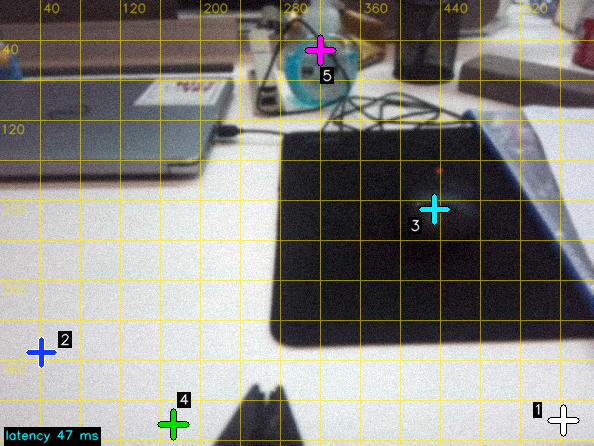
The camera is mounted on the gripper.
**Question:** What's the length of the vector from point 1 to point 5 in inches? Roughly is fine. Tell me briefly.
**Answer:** Straight-line distance, point 1 to point 5: 17 inches.

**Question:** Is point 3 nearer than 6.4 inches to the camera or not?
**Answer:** No

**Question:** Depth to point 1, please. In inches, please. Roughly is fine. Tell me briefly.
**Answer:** The range from the camera to point 1 is 9 inches.

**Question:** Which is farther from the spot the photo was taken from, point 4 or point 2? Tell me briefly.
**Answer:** Between point 4 and point 2, the object deeper in the scene is point 2.

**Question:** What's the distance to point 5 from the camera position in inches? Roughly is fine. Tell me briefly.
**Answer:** The depth of point 5 is 20 inches.

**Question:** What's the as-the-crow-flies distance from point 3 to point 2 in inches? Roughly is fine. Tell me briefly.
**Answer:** As the crow flies, point 3 to point 2 is 10 inches.

